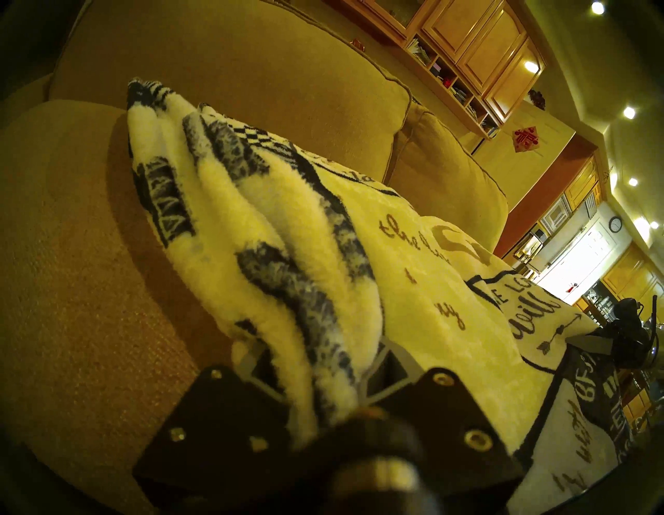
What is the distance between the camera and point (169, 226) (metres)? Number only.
0.093
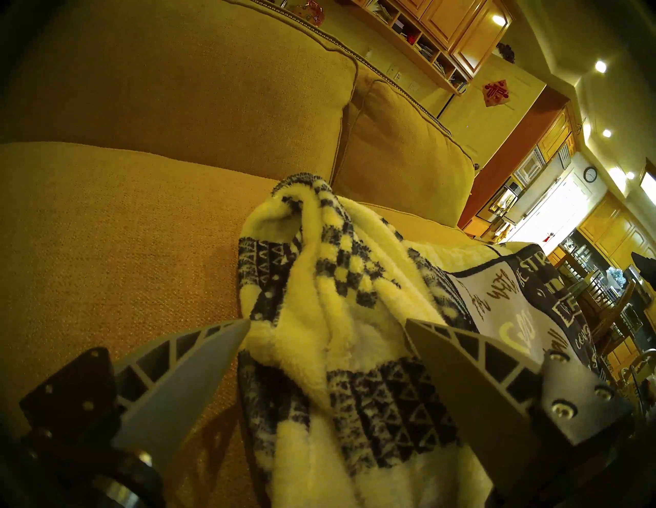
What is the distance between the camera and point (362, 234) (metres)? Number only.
0.188
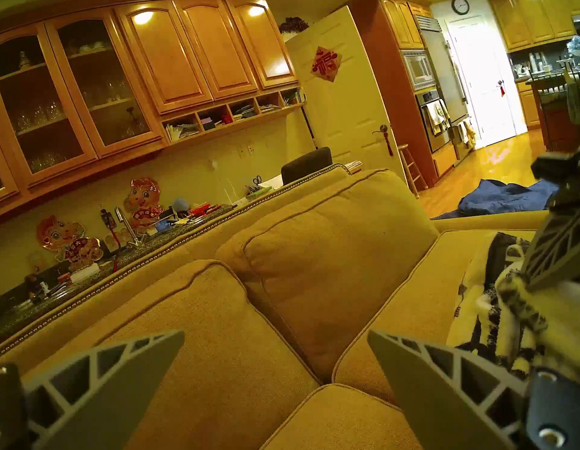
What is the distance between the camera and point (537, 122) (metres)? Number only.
4.164
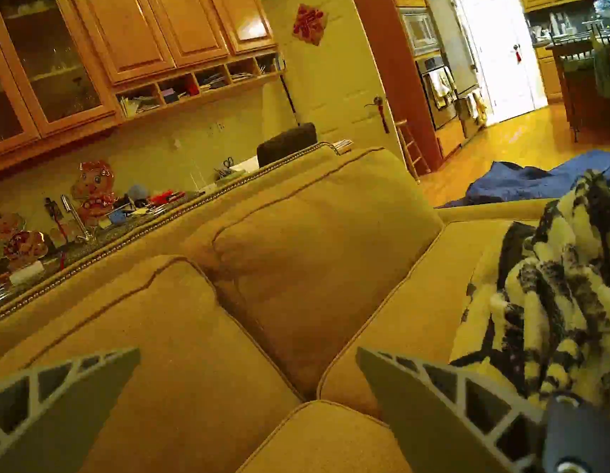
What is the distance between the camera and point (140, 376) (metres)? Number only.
0.388
